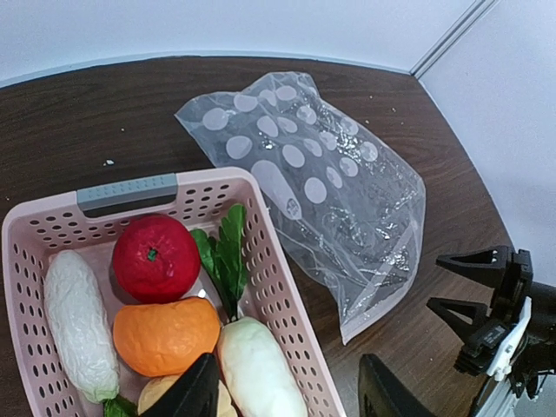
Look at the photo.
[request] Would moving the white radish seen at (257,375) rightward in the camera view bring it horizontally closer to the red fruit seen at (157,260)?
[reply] No
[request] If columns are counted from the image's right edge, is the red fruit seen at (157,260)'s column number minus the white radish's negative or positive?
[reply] Positive
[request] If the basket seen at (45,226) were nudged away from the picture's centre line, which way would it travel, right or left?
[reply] Left
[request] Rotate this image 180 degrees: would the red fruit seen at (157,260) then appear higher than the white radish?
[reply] No
